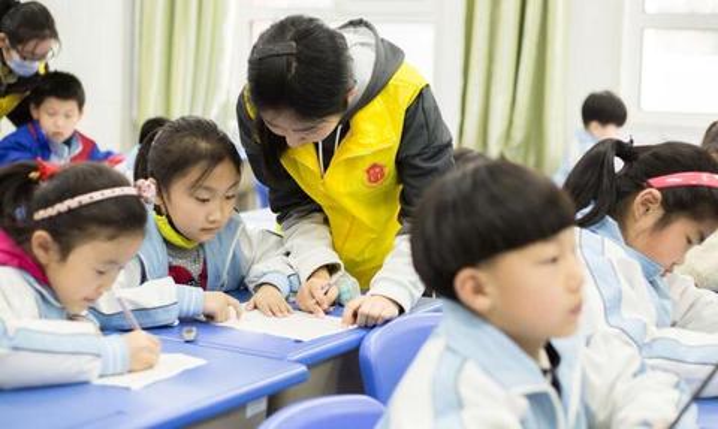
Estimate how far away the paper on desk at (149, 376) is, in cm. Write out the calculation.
Opposite edges: (92, 382), (205, 361)
Actual size ~ 18.3 cm
Size in the image = sqrt((205 - 92)**2 + (382 - 361)**2) = 115 px
Focal length ~ 900 px
Depth = focal length * actual size / size in the image = 900 * 18.3 / 115 = 143.2 cm
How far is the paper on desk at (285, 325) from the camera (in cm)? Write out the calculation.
Opposite edges: (217, 323), (353, 327)
Actual size ~ 27.2 cm
Size in the image = sqrt((353 - 217)**2 + (327 - 323)**2) = 136 px
Depth = focal length * actual size / size in the image = 900 * 27.2 / 136 = 180.0 cm
